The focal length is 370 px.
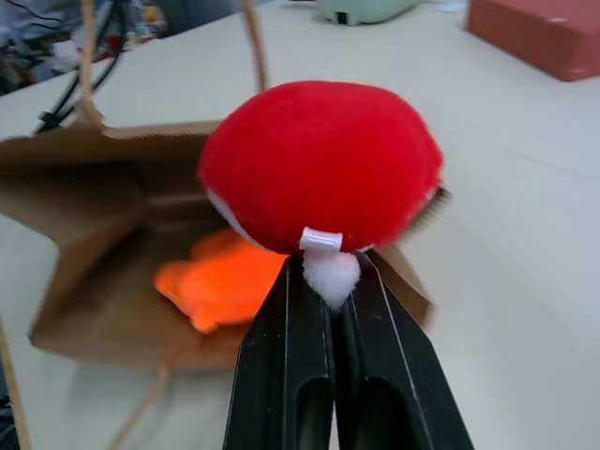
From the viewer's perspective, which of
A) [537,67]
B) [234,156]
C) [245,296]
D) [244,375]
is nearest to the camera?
[244,375]

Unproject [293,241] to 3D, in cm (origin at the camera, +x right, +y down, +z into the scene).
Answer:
(0.0, 0.4, 7.9)

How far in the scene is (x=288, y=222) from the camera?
3.03 inches

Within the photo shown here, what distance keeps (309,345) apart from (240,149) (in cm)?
4.5

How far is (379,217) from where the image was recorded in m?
0.078

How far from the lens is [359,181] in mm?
76

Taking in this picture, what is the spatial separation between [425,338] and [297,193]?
36mm

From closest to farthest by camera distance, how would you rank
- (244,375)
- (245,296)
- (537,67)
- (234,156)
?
1. (244,375)
2. (234,156)
3. (245,296)
4. (537,67)

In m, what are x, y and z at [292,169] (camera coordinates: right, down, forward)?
(-0.001, -0.011, 0.076)

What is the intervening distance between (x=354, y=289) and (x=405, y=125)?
3.9cm

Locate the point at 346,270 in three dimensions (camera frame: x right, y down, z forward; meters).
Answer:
(0.010, 0.009, 0.071)

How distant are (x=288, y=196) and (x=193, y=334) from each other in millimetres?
148

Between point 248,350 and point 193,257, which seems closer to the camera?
point 248,350

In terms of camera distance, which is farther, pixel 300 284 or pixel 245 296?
pixel 245 296

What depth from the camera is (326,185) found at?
0.075m

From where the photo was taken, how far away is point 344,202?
7.5 cm

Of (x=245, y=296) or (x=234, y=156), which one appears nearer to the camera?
(x=234, y=156)

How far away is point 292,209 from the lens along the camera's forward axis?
0.250 feet

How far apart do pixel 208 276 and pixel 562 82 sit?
0.402 metres

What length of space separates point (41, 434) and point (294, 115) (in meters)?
0.215

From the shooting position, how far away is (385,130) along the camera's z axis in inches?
3.10

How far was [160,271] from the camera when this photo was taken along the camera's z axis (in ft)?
0.748

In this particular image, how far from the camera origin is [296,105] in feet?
0.270
